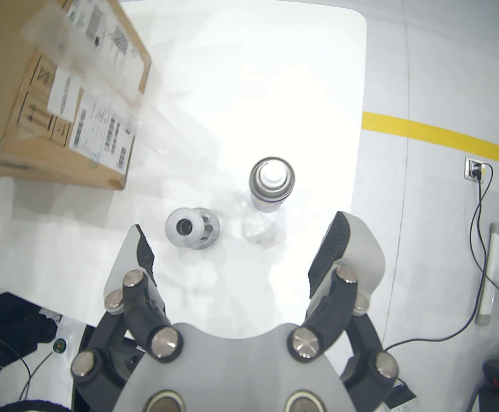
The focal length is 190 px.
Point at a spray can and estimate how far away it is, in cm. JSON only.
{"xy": [273, 176], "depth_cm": 16.5}
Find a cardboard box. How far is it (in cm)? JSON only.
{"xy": [57, 135], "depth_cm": 17.9}
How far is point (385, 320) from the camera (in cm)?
75.0
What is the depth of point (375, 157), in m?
0.87
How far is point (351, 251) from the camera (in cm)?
8.1
